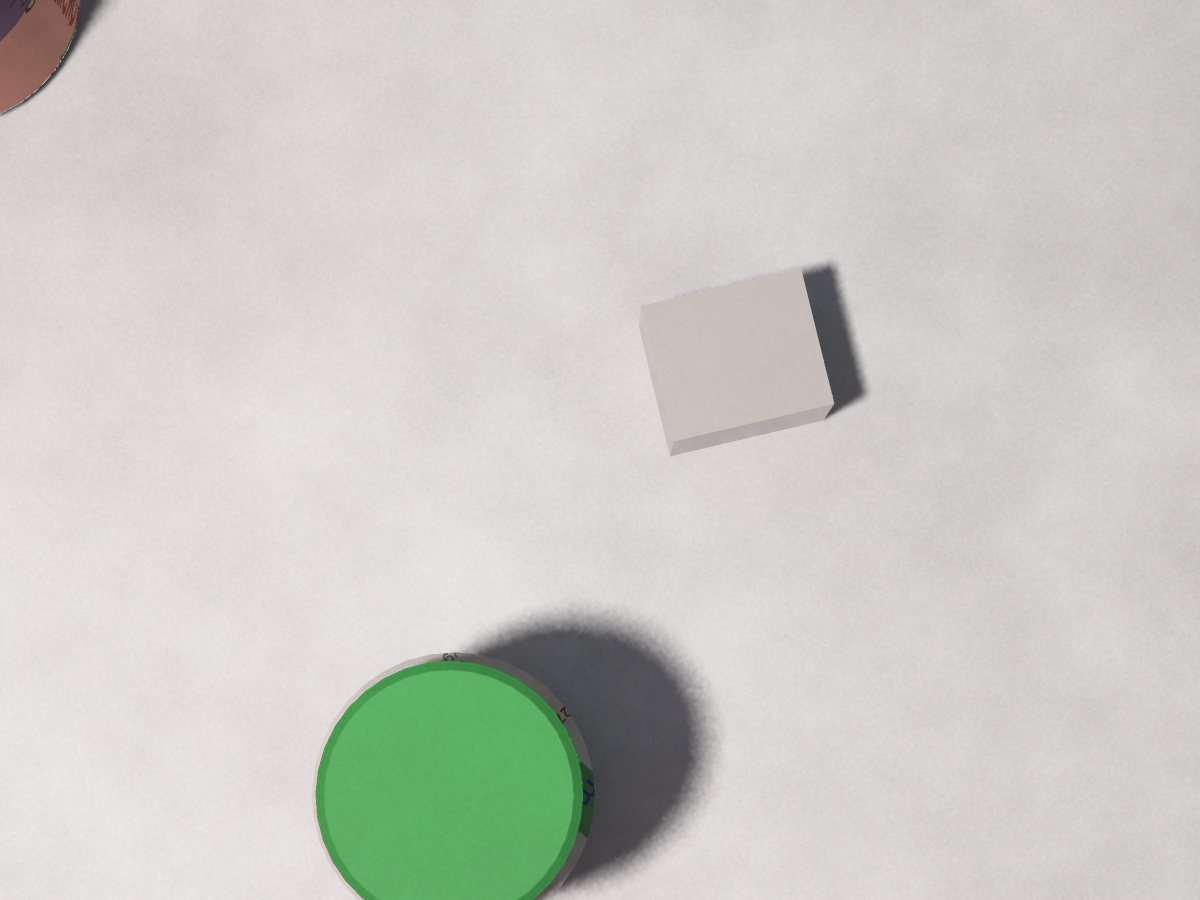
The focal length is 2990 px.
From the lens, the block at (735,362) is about 70.3 centimetres away.
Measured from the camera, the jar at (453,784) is 62.0 centimetres away.
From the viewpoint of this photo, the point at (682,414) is 70.2 centimetres away.
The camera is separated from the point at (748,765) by 72.8 centimetres.
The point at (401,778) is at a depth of 62.0 centimetres.
